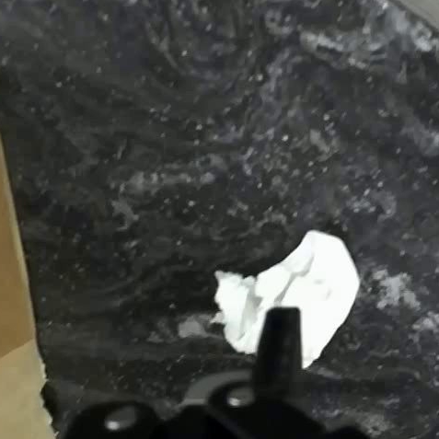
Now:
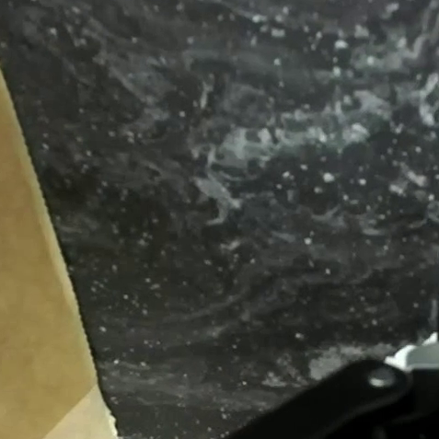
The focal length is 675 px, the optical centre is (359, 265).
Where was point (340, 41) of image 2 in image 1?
[199, 126]
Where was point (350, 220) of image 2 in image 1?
[204, 230]
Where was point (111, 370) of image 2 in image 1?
[46, 329]
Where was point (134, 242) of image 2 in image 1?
[70, 240]
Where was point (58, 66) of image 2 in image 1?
[33, 129]
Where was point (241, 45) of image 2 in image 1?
[142, 124]
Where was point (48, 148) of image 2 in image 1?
[21, 177]
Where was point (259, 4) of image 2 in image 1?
[154, 102]
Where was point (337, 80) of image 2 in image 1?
[197, 147]
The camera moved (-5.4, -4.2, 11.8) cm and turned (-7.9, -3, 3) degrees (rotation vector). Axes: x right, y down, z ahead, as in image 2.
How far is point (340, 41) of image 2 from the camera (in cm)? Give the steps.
In image 1: (199, 126)
Lens distortion: small
With the camera's turn undone = (199, 126) rotated by (7.9, 3, -3) degrees = (221, 36)
Shift in x = 221 − 340 = -119 px
Pixels from centre = 221 − 359 = -138 px
Depth = (focal length × move right − pixels from centre × move ahead) / shift = (675 × (-5.4) − (-138) × 11.8) / (-119) = (-3645 − (-1628.4)) / (-119) = -2016.6 / (-119) = 16.9 cm
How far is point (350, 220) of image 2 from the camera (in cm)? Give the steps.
In image 1: (204, 230)
Lens distortion: small
With the camera's turn undone = (204, 230) rotated by (7.9, 3, -3) degrees = (235, 144)
Shift in x = 235 − 350 = -115 px
Pixels from centre = 235 − 359 = -124 px
Depth = (focal length × move right − pixels from centre × move ahead) / shift = (675 × (-5.4) − (-124) × 11.8) / (-115) = (-3645 − (-1463.2)) / (-115) = -2181.8 / (-115) = 19.0 cm
